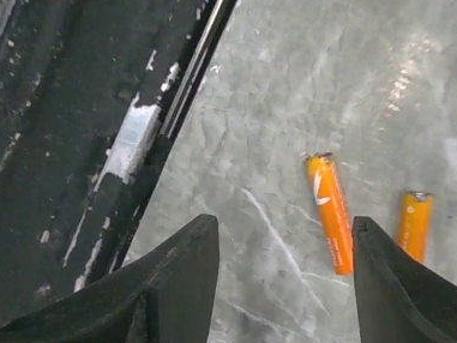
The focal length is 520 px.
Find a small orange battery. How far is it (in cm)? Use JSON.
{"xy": [329, 199], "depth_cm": 18.4}
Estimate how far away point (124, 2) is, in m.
0.185
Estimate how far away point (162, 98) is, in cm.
18.8
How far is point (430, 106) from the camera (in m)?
0.188
